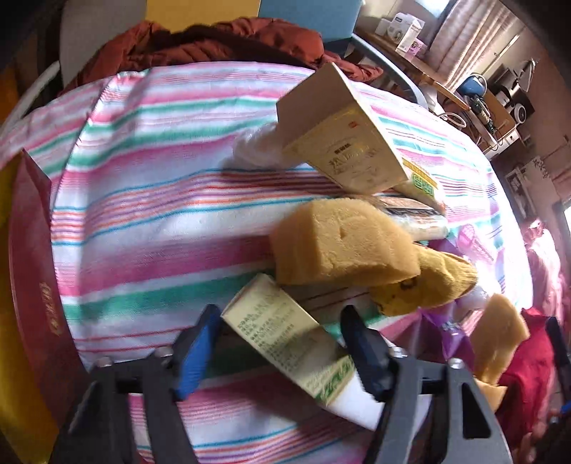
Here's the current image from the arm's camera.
What distance separates the cream carton at x=285, y=336 from the camera? Give it in metres. 0.095 m.
Pick the farther one: the striped cloth at x=149, y=221 or the surface at x=138, y=106. The surface at x=138, y=106.
Camera-wise, the surface at x=244, y=88 or the surface at x=220, y=125, which is closer? The surface at x=220, y=125.
Which one's further back, the surface at x=408, y=396 or the surface at x=331, y=79? The surface at x=331, y=79.
How far is the surface at x=279, y=412 from where the picture was taken? Give it in metres. 0.107 m.
Give me the range from the camera to the surface at x=140, y=280. Give it in metres. 0.113 m.
